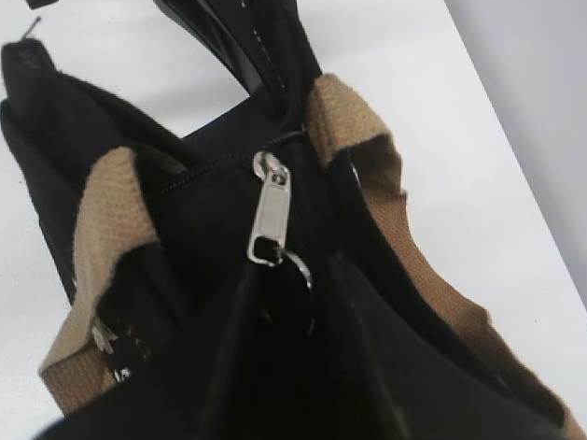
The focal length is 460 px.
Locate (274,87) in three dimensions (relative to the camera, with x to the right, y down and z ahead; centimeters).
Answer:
(-0.7, -5.2, 17.8)

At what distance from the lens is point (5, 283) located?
268 mm

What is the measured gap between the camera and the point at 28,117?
134 mm

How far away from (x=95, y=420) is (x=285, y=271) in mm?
64

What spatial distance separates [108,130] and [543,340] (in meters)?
0.341

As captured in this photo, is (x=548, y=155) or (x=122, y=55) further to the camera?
(x=548, y=155)

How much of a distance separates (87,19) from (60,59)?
0.036 m

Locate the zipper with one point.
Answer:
(215, 163)

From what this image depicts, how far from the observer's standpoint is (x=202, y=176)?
12.5 centimetres

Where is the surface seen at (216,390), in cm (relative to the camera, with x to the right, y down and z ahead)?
(-1.1, 2.5, 6.8)

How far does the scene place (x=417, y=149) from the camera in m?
0.354

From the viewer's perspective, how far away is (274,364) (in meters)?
0.120

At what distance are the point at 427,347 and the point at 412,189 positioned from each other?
0.276 metres

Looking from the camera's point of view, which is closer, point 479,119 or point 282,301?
point 282,301

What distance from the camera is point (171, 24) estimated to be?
0.332 meters

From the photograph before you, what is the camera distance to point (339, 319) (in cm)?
10.0

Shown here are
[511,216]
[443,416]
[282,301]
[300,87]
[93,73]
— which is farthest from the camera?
[511,216]

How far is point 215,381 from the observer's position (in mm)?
71
